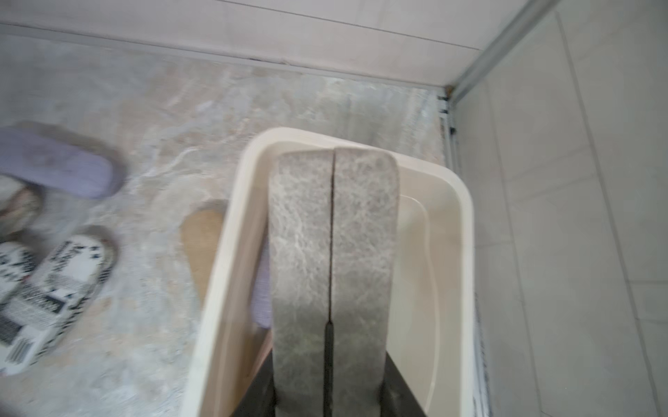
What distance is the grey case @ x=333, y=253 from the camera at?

That's 6.9 centimetres.

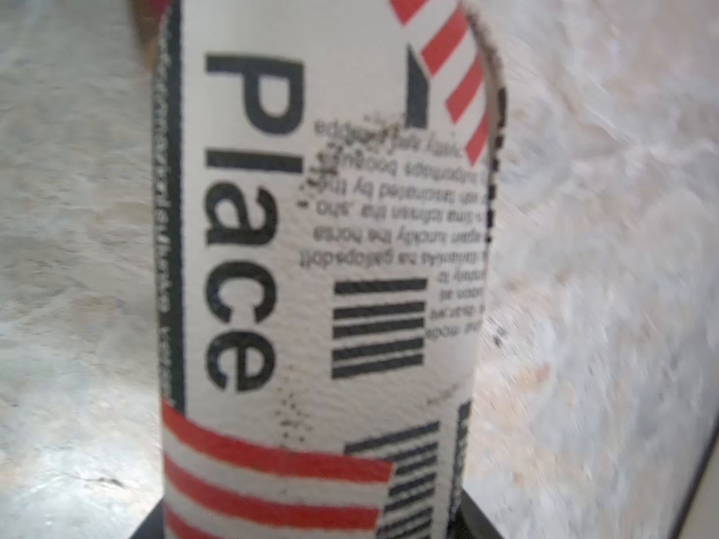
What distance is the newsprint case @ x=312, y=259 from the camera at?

That's 5.3 centimetres.

